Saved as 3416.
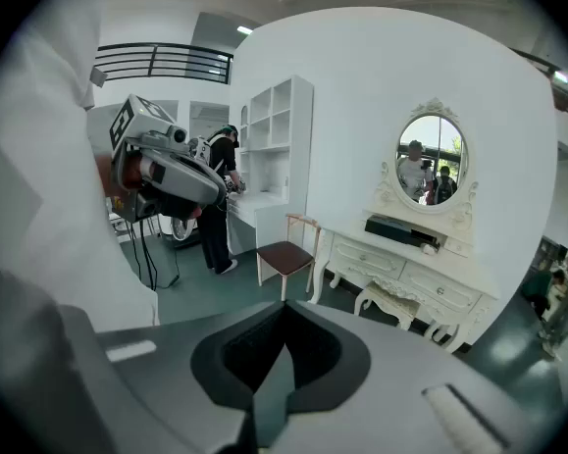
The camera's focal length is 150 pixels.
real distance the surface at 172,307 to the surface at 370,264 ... 1.73 metres.
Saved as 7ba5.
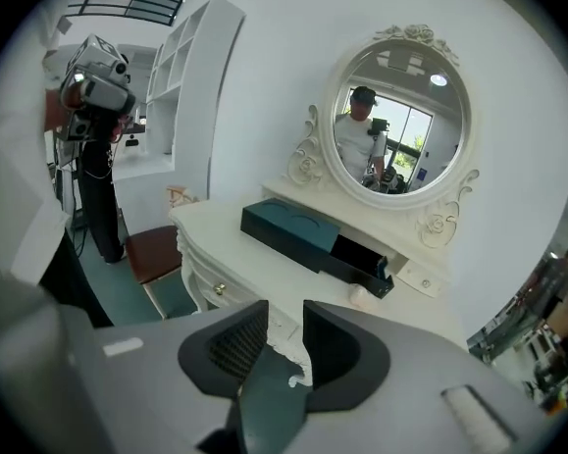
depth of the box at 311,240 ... 0.34 metres.
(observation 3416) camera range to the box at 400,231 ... 0.69 metres.
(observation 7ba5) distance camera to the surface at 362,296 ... 0.29 metres.
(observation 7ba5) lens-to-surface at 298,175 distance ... 0.60 metres.
